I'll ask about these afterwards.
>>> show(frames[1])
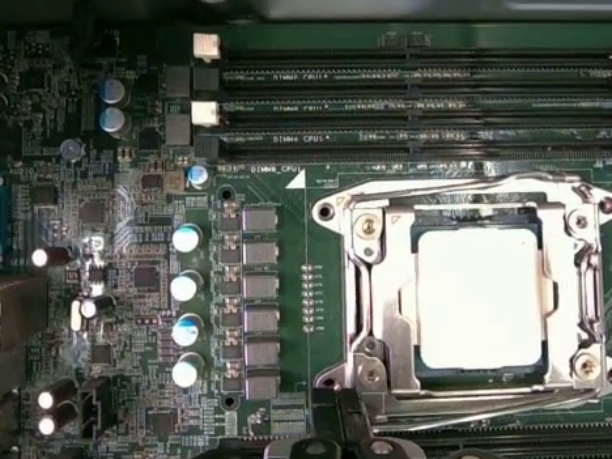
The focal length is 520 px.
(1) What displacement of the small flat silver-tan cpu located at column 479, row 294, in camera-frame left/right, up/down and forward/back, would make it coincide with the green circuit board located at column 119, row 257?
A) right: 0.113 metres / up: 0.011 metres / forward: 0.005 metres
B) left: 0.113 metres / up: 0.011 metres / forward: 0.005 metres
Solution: B)
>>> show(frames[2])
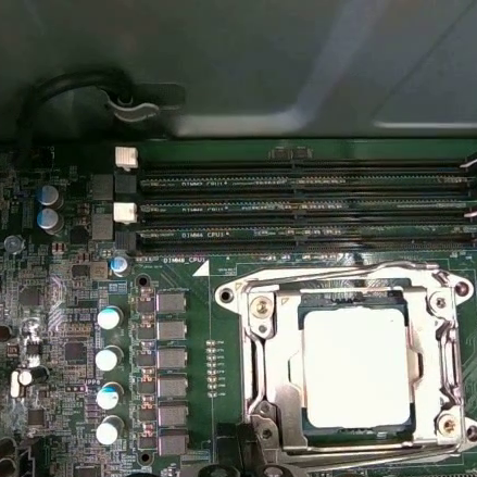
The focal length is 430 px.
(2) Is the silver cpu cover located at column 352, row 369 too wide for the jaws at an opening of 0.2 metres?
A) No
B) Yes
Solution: A)
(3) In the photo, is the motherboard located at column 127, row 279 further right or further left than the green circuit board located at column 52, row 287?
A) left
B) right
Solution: B)
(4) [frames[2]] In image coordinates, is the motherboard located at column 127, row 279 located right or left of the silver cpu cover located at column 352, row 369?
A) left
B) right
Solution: A)
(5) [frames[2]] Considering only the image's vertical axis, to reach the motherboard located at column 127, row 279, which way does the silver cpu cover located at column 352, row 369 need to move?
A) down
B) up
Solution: B)
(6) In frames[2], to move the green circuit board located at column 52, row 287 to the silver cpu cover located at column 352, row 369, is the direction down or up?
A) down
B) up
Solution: A)
